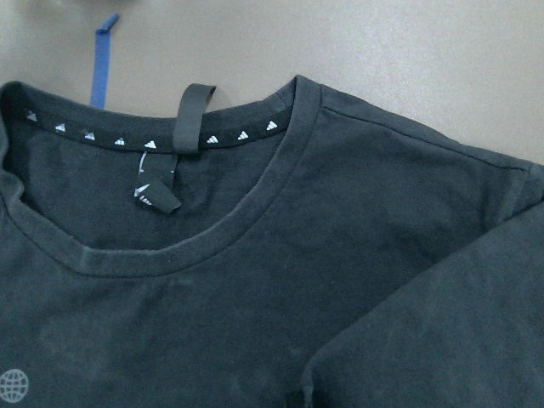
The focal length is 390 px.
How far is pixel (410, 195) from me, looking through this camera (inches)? 9.2 in
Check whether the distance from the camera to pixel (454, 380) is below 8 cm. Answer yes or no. no
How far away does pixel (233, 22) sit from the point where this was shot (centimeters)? 26.5 cm
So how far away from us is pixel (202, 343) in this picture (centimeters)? 22.2 cm
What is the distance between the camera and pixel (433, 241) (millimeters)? 229 mm
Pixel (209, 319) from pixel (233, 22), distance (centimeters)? 19.3 cm
